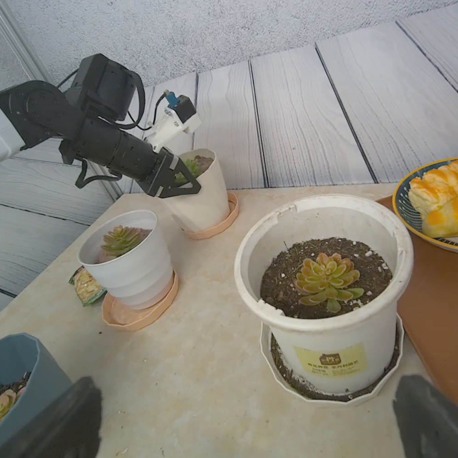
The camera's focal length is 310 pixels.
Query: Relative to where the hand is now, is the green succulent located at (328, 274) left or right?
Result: Right
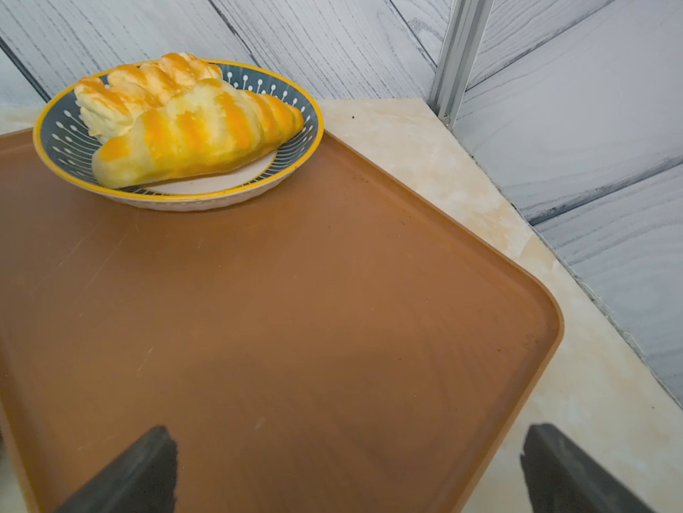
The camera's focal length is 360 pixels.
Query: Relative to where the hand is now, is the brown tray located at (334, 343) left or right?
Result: Left
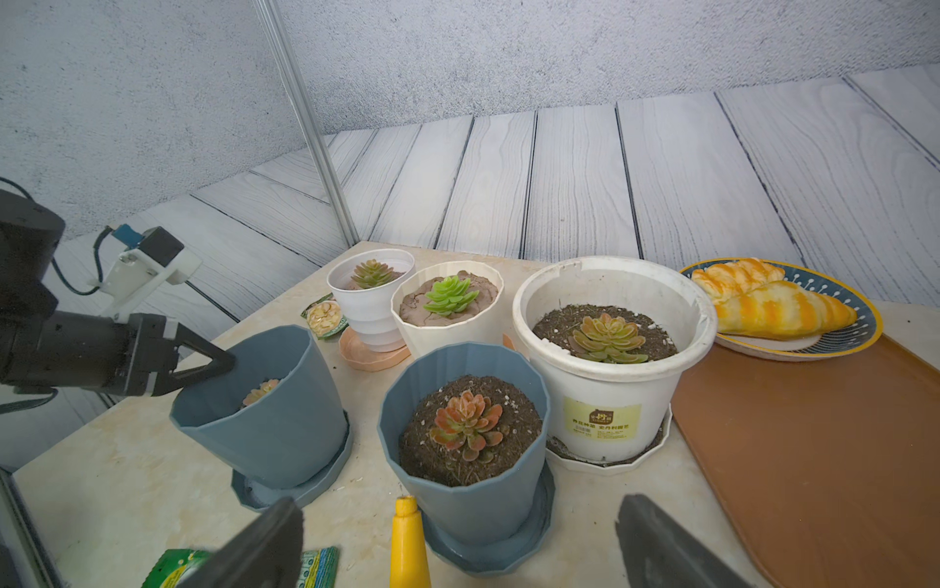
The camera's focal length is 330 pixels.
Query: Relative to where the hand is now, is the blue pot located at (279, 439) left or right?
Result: Left
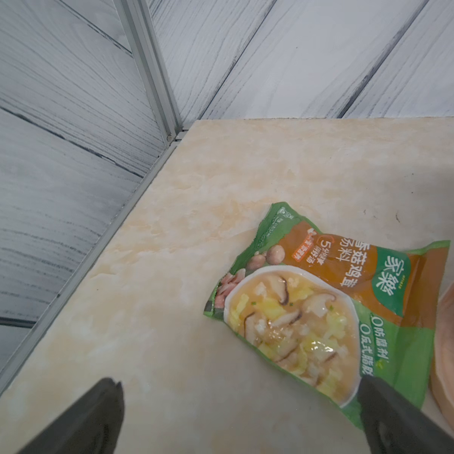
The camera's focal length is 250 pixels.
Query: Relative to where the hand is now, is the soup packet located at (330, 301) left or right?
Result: Right
